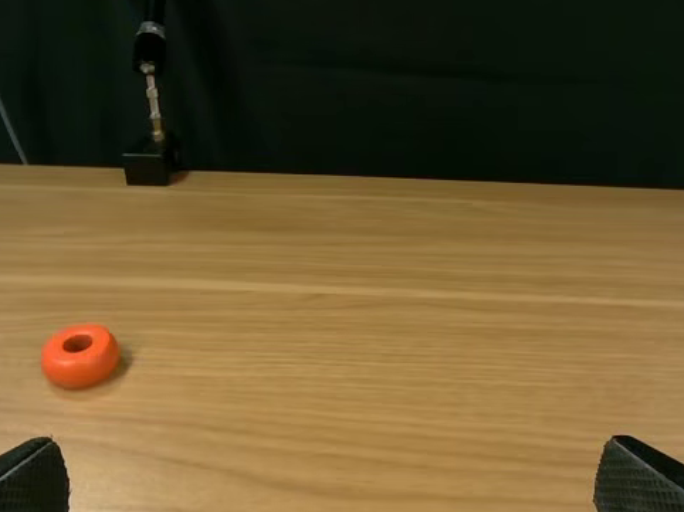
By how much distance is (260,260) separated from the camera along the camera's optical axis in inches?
17.85

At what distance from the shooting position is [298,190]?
22.80 inches

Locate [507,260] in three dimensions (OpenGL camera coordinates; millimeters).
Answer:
(138, -4, -465)

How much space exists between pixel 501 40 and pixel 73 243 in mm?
503

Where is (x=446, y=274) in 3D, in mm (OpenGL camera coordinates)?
(83, -15, -444)

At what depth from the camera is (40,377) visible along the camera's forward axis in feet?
1.068

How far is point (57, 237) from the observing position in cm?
47.9

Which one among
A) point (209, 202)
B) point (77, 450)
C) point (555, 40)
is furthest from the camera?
point (555, 40)

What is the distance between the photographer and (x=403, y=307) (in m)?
0.402

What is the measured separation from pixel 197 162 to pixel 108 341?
0.451 meters

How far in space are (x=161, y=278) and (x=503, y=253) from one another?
0.283 m

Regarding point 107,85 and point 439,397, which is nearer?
point 439,397

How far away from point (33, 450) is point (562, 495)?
0.838ft

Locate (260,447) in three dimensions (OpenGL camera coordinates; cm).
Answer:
(-4.3, -10.1, -28.7)

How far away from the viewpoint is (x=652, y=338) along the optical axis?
1.244 feet

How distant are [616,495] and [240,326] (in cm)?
30.9

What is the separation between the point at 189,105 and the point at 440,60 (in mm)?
316

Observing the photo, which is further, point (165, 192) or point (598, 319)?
point (165, 192)

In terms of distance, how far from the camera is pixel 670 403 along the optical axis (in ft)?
1.064

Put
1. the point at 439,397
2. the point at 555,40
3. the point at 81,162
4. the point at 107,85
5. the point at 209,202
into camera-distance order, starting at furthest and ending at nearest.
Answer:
the point at 81,162
the point at 107,85
the point at 555,40
the point at 209,202
the point at 439,397

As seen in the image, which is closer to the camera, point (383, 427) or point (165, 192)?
point (383, 427)

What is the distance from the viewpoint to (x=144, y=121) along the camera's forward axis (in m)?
0.699

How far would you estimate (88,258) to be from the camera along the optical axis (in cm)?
44.8
